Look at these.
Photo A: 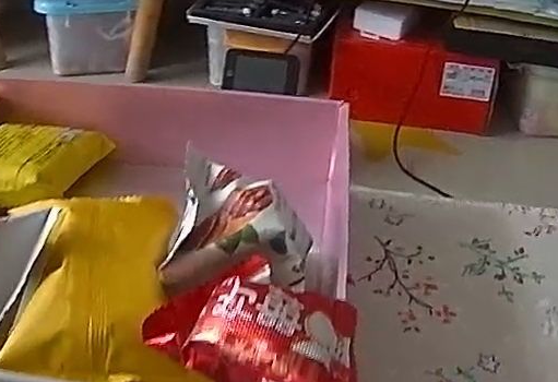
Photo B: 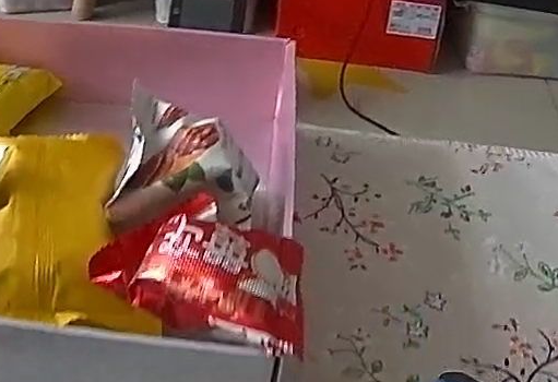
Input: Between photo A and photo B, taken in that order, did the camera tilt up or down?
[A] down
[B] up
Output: A
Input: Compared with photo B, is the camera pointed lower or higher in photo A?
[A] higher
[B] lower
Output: A
